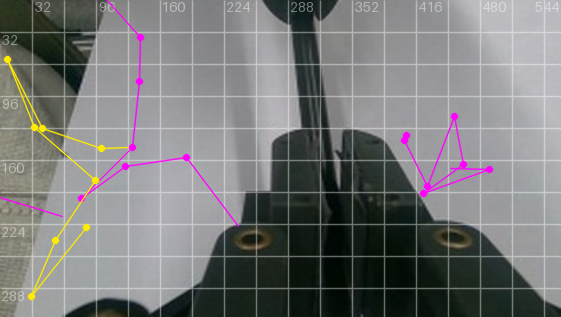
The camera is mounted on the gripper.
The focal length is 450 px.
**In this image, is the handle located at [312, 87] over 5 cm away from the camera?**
yes

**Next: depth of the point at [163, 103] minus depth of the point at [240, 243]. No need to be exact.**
11 cm

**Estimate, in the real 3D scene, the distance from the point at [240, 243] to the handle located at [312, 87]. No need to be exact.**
6 cm

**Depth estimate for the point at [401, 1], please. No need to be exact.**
22 cm

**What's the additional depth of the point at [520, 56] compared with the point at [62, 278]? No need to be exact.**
6 cm

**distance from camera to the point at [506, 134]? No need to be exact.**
16 cm

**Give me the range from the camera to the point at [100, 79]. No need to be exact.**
19 cm

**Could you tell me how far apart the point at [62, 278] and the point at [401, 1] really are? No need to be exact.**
19 cm

